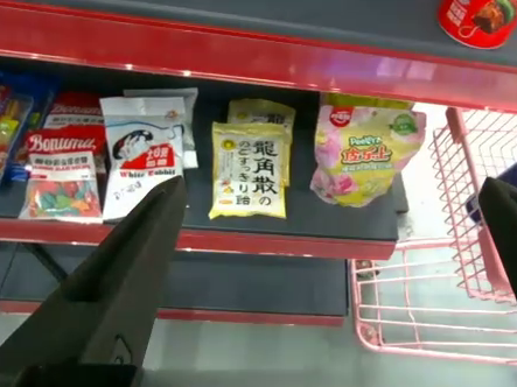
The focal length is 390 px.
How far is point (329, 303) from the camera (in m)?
1.010
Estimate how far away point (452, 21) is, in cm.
30.9
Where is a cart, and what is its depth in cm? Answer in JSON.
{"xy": [418, 319], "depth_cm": 113.5}
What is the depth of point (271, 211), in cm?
66.5
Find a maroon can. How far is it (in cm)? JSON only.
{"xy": [481, 16], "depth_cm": 29.6}
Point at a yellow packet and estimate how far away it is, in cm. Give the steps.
Location: (250, 143)
Edges: (214, 170), (282, 172)
Span in the image = √((282 - 214)² + (172 - 170)²) = 68 px
Actual span ≈ 11.9 cm
Depth = focal length · actual span / span in the image = 390 · 11.9 / 68 = 68.2 cm
